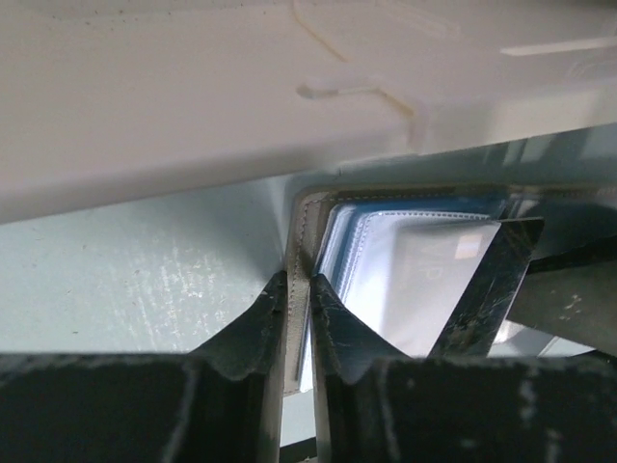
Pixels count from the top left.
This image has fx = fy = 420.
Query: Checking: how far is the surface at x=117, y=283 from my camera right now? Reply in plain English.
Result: The surface at x=117, y=283 sits about 12.8cm away.
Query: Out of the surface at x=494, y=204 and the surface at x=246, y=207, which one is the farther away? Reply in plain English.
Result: That's the surface at x=494, y=204.
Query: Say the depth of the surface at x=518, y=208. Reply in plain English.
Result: Somewhere near 16.3cm.
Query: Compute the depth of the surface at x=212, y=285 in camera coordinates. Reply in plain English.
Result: 14.2cm, roughly.
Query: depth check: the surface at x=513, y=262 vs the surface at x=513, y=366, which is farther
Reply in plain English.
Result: It would be the surface at x=513, y=262.
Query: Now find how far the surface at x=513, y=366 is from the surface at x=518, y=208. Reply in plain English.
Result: That's roughly 14.7cm.
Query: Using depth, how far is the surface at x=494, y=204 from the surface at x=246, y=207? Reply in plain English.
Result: I get 9.1cm.
